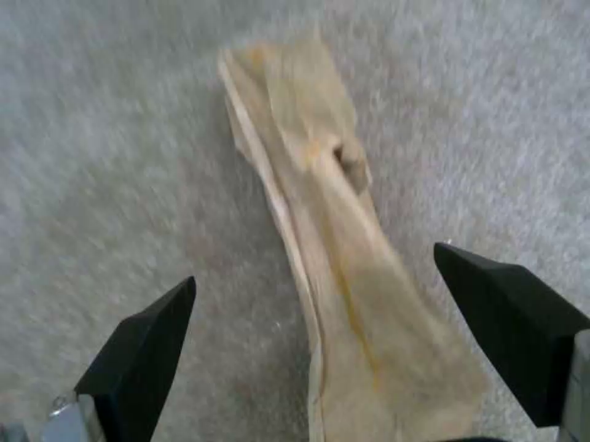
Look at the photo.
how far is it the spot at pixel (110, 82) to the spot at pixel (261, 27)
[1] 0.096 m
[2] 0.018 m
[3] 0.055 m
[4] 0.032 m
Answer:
[1]
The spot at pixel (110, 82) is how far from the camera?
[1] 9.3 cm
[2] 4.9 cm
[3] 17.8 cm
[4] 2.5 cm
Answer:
[3]
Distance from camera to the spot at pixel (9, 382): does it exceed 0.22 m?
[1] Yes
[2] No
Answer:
[2]
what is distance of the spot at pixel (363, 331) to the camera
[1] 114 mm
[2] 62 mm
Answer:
[1]
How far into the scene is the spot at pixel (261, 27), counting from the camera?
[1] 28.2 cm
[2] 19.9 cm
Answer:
[2]
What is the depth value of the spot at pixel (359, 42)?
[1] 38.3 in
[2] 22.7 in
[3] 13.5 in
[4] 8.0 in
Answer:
[4]
